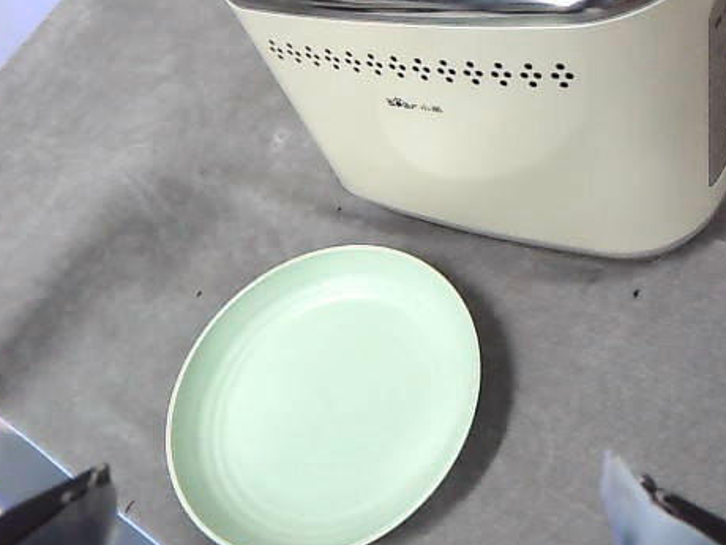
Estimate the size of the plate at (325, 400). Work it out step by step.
Physical size ≈ 19.5 cm
Opposite edges: (201, 527), (446, 281)
Size in the image = √((446 - 201)² + (527 - 281)²) = 347 px
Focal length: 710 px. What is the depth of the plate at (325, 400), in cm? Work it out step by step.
Depth = focal length · physical size / size in the image = 710 · 19.5 / 347 = 39.9 cm
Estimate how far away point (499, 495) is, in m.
0.361
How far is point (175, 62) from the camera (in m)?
0.669
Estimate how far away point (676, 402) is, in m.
0.350
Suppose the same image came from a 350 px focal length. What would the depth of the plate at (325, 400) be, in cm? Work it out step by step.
Depth = focal length · physical size / size in the image = 350 · 19.5 / 347 = 19.7 cm
